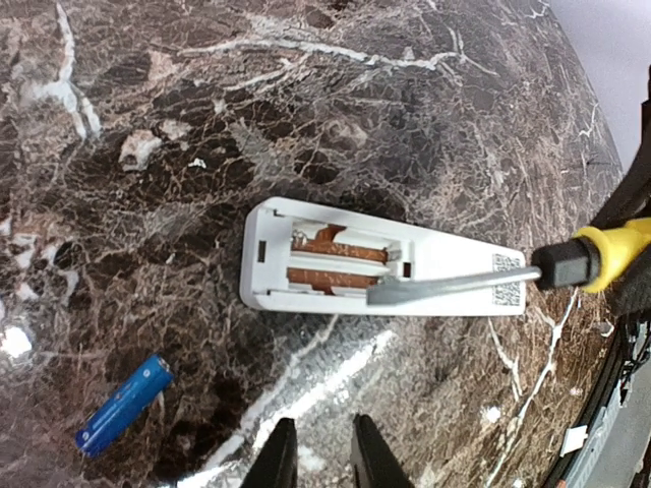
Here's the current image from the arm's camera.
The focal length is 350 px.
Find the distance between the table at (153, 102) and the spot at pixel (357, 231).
9.0 cm
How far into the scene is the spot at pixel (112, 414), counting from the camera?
8.7 cm
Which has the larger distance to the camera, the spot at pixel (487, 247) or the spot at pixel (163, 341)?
The spot at pixel (487, 247)
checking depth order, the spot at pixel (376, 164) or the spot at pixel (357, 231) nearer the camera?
The spot at pixel (357, 231)
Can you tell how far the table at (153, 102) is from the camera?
11.2 cm
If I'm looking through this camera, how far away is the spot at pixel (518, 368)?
19.1 cm
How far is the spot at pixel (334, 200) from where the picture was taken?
14.2 cm
